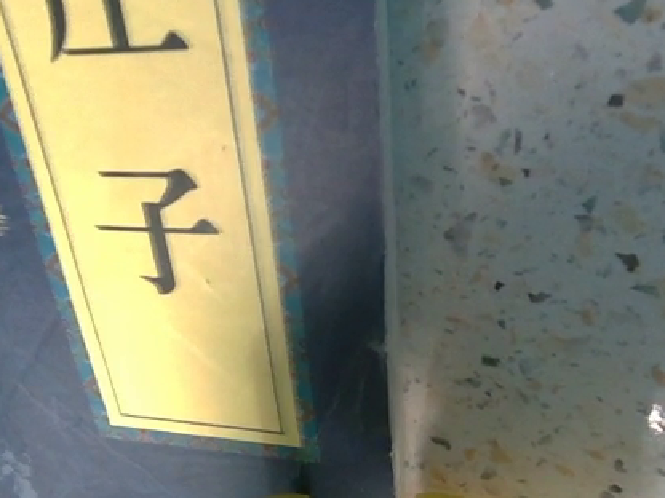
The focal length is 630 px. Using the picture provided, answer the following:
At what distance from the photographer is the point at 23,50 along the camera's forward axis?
0.07 m

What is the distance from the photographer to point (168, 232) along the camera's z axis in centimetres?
7.6

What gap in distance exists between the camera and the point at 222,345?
80 millimetres

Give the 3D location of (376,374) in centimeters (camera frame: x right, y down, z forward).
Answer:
(0.5, 1.6, 7.6)

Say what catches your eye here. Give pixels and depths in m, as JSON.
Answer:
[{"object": "speckled table", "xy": [606, 221], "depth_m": 0.070}]

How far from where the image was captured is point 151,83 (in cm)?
6.9

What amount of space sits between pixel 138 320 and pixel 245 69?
0.118ft

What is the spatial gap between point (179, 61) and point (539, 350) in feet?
0.18

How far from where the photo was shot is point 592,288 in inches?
2.87

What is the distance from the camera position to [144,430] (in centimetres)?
9.0

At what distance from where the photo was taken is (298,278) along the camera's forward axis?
0.07m

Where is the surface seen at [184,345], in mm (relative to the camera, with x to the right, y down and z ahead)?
(-19, 13, 82)

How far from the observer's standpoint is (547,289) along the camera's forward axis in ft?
0.24
